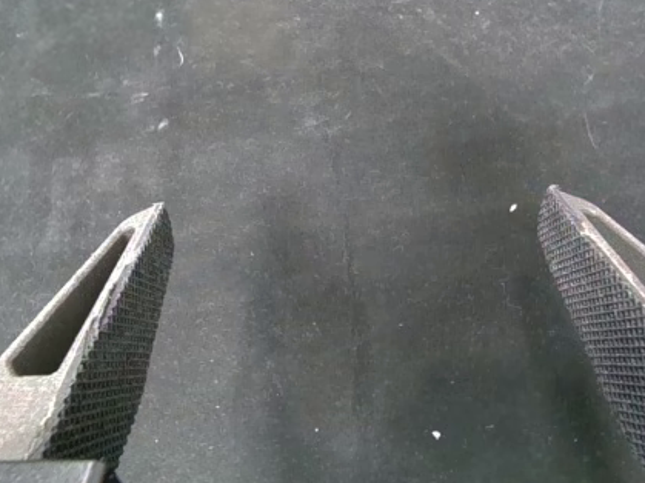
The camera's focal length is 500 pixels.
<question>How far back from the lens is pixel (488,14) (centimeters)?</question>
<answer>23.4</answer>
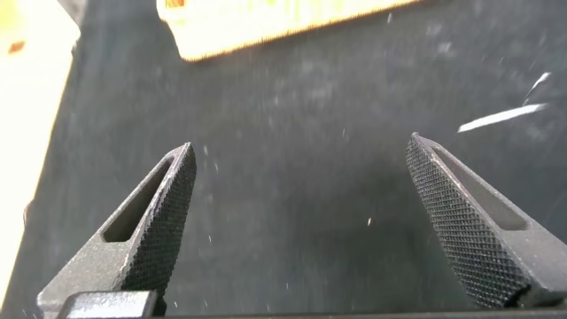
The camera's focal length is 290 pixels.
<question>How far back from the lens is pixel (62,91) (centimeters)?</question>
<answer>42.7</answer>
